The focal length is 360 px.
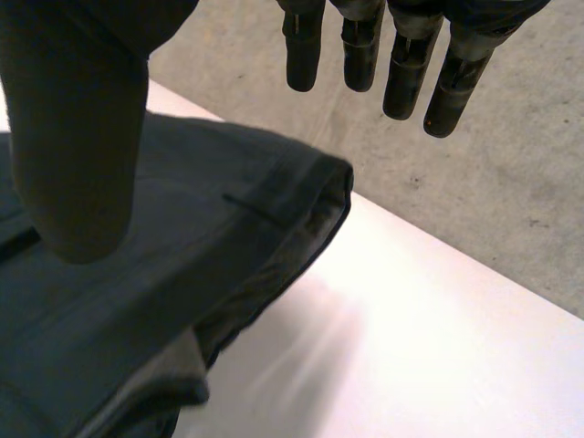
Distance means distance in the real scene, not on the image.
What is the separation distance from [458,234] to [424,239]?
0.070m

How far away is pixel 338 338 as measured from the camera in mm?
341

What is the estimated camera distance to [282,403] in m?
0.260

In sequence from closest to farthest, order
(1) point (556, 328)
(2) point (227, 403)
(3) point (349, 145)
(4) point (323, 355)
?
1. (2) point (227, 403)
2. (4) point (323, 355)
3. (1) point (556, 328)
4. (3) point (349, 145)

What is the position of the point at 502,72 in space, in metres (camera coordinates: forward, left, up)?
(0.557, -0.334, 0.225)

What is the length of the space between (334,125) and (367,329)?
0.446m

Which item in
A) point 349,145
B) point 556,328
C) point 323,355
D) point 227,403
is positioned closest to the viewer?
point 227,403

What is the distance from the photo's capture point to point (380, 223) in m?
0.628

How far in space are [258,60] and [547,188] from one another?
574 millimetres

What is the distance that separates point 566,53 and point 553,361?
1.415 ft

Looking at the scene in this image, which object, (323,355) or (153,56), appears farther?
(153,56)

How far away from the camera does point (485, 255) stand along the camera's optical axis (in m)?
0.645

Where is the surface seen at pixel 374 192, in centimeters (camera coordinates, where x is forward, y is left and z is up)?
(70.4, -16.8, 4.7)

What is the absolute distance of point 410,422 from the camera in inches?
11.30

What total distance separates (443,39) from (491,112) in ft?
0.463

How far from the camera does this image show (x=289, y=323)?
33.2 cm

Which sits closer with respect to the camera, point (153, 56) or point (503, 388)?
point (503, 388)

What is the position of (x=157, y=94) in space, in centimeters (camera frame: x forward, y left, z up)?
(78.3, 28.7, 26.6)

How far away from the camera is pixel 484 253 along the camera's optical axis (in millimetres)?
646

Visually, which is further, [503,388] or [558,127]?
[558,127]

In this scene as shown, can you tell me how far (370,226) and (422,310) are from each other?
0.618 ft

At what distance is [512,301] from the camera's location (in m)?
0.558

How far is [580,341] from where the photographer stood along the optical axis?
534 mm
